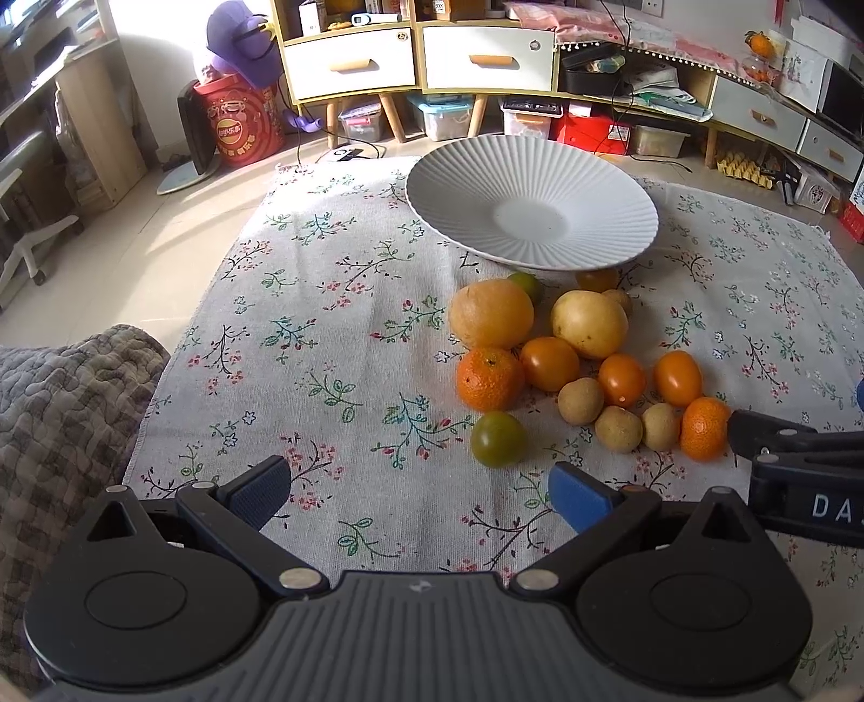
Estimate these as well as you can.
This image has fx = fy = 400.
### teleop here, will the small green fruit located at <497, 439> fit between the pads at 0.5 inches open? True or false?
False

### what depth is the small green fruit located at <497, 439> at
Depth: 7.4 inches.

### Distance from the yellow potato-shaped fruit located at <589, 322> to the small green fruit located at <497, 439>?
Straight line: 3.4 inches.

